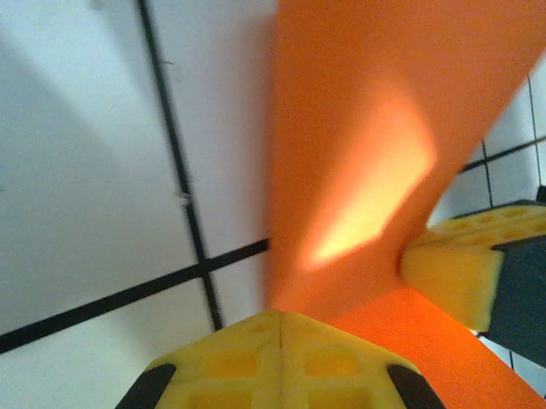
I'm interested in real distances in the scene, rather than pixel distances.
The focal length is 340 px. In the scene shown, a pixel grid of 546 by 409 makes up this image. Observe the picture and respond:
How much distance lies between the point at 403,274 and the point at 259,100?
0.098 meters

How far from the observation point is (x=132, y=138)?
0.284ft

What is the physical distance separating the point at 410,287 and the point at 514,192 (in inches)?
5.87

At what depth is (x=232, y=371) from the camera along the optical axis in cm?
7.3

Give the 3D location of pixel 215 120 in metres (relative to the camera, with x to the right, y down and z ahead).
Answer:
(-0.017, -0.026, 0.101)

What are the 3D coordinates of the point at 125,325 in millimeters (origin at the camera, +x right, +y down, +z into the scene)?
(-37, 30, 84)

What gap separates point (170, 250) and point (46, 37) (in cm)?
5.8

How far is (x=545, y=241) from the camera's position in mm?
117

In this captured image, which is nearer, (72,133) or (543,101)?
(72,133)

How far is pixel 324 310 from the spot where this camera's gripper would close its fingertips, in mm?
37

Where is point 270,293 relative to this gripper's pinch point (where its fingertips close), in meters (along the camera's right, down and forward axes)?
(-0.002, -0.005, 0.018)

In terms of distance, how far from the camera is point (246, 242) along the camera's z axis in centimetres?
10.6

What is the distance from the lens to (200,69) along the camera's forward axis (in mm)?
98

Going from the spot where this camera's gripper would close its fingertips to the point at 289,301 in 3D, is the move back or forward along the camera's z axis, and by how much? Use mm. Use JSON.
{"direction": "forward", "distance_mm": 22}

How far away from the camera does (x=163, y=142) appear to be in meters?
0.091

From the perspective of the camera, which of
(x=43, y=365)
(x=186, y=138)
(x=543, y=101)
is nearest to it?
(x=43, y=365)

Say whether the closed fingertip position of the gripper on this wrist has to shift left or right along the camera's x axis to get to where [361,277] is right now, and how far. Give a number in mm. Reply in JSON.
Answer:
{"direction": "right", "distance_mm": 35}

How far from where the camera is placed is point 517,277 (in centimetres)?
12.0

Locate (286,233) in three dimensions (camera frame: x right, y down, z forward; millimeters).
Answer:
(5, 9, 113)

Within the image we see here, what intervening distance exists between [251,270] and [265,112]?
52 mm

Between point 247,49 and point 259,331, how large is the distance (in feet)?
0.278

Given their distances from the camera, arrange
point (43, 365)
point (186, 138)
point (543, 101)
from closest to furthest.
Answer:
point (43, 365), point (186, 138), point (543, 101)

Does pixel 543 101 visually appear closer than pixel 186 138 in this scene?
No

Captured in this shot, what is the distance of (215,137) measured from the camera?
0.330ft

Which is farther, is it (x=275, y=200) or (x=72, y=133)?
(x=275, y=200)

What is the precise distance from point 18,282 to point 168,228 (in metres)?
0.035

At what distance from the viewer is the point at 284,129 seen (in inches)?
4.46
